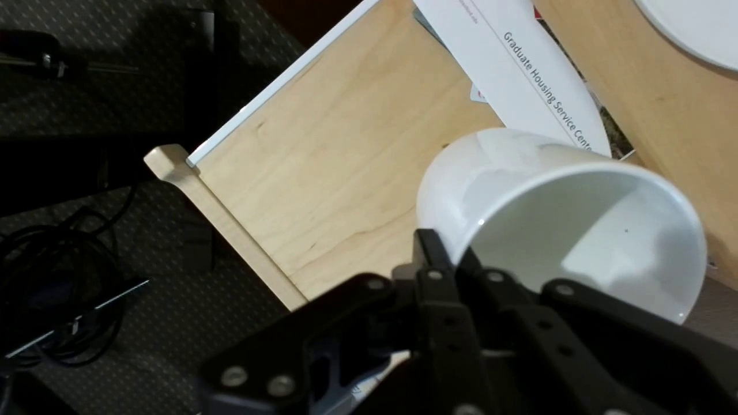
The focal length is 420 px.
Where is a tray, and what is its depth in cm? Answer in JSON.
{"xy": [323, 173], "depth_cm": 36.5}
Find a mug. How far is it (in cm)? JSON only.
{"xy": [582, 231], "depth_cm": 19.9}
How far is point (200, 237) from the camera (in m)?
1.087
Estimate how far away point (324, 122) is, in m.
0.356
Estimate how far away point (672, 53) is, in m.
0.300
